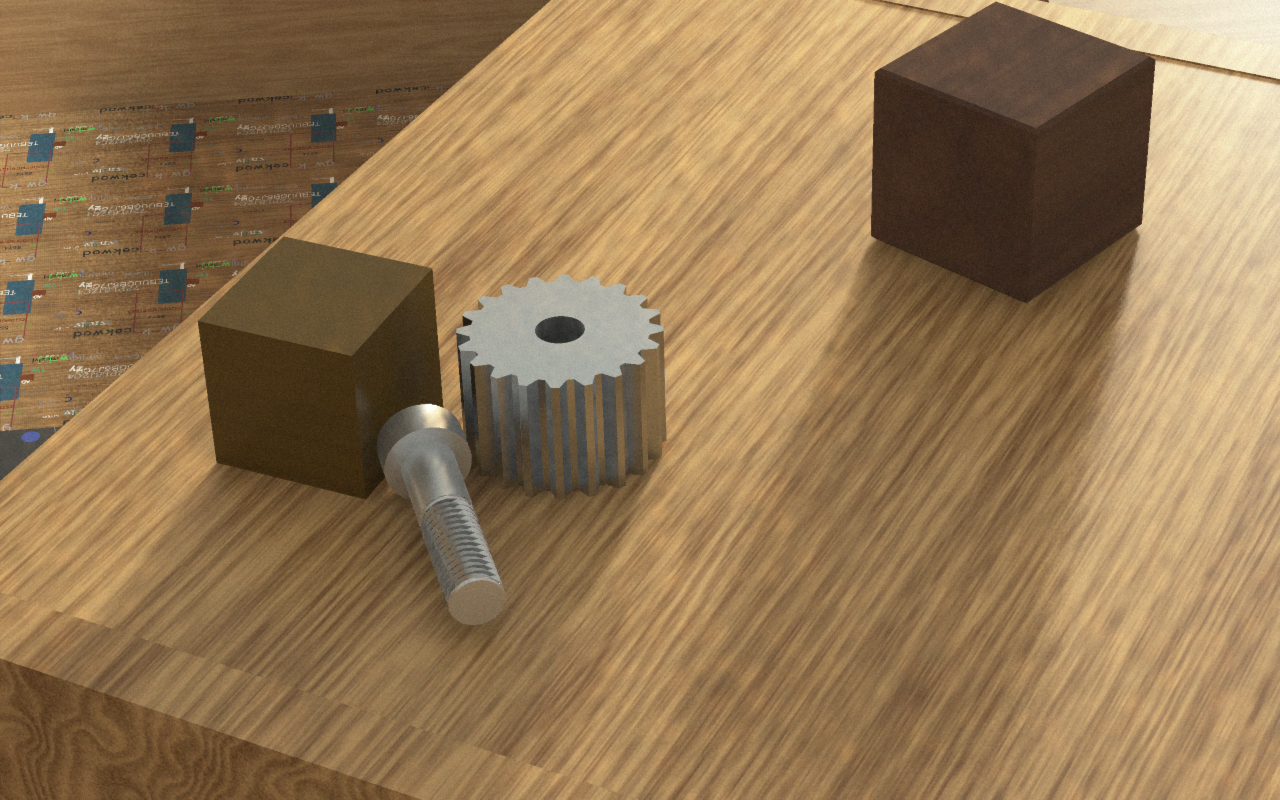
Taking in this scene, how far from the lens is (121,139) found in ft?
10.69

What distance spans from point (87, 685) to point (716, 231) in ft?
0.57

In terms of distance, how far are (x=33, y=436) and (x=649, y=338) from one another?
0.91 meters

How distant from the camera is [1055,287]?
56.1cm

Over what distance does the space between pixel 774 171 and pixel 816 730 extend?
17.5 centimetres

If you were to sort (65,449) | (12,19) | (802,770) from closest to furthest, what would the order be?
(802,770) < (65,449) < (12,19)

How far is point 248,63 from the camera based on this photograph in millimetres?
3305

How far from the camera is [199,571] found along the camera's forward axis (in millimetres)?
494

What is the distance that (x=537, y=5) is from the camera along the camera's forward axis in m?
3.30

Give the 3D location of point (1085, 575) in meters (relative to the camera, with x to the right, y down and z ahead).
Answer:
(0.075, 0.029, 0.487)

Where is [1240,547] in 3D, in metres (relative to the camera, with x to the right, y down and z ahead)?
(0.102, 0.025, 0.492)

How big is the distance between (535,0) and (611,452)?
2830mm

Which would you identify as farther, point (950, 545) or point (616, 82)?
point (616, 82)

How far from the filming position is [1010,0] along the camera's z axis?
66.1cm

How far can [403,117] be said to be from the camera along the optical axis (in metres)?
3.28

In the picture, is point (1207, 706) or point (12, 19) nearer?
point (1207, 706)

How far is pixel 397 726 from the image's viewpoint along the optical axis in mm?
459
